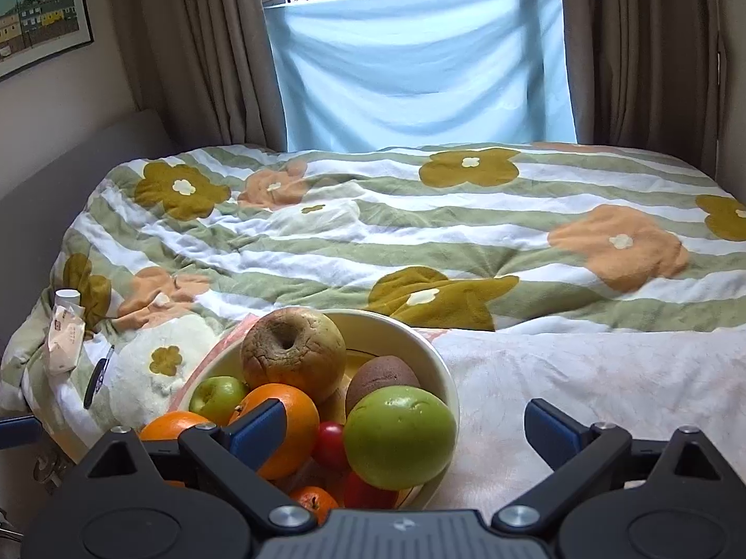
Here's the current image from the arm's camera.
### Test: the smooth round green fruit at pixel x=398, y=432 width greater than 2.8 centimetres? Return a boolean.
True

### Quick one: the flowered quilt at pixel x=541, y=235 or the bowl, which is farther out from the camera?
The flowered quilt

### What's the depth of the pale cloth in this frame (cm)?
21 centimetres

